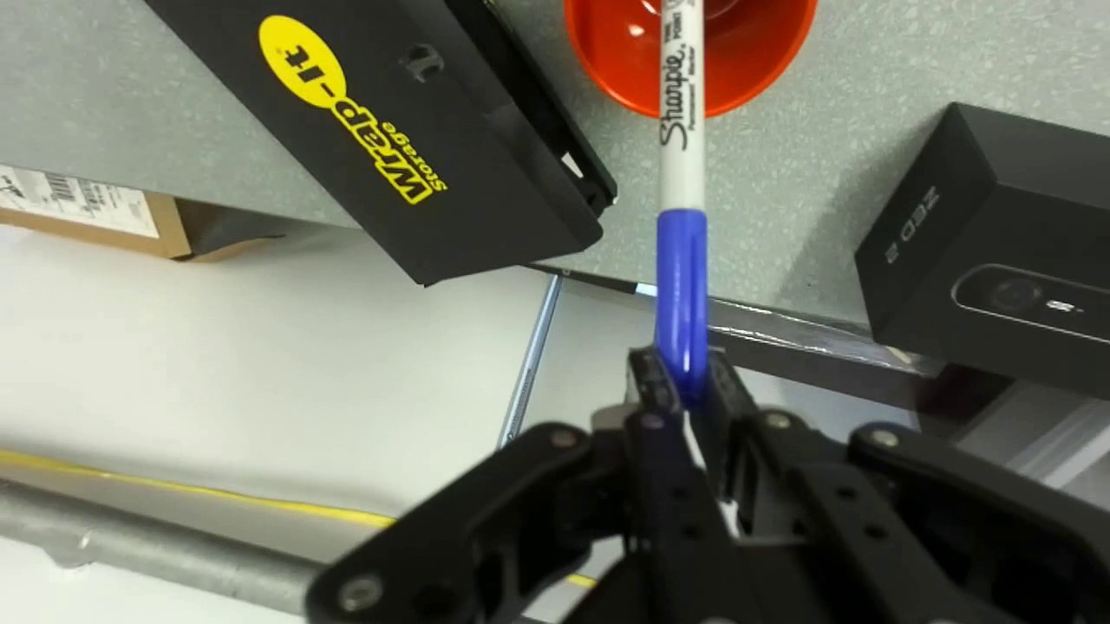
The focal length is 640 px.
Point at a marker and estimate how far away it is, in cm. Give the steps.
Position in the image: (680, 235)
Endpoints: (660, 199), (704, 199)
Size in the image = 704 - 660 = 44 px
Real size ~ 1.2 cm
Distance = focal length * real size / size in the image = 640 * 1.2 / 44 = 17.5 cm
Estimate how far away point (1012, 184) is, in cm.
25.8
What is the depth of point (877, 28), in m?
0.30
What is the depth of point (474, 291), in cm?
82.7
